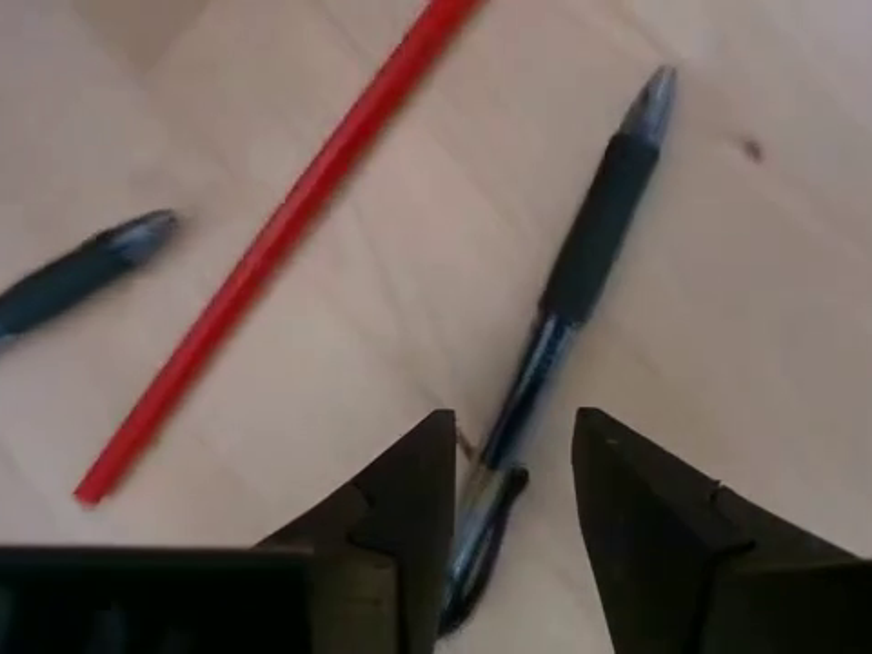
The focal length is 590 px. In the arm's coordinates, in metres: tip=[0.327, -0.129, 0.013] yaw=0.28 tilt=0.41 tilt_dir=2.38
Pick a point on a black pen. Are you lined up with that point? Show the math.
Black pen: pixel (565, 311)
Spot straight below the gripper: (527, 426)
Offset right in the image ≈ 0.008 m
Offset up in the image ≈ 0.023 m
Image right, in the arm's axes = (cos(yaw), sin(yaw)) = (cos(0.28), sin(0.28)) = (0.961, 0.276)
Image up, in the arm's axes = (-sin(yaw), cos(yaw)) = (-0.276, 0.961)
Move = offset right × image right + offset up × image up = 0.008 × (0.961, 0.276) + 0.023 × (-0.276, 0.961) = (0.001, 0.024) m
Goal = tip + move = (0.327, -0.129) + (0.001, 0.024) = (0.328, -0.105) m
Length of the move = √(0.001² + 0.024²) = 0.024 m
Lined up (within 0.02 m)? 0.024 ≥ 0.02, so no
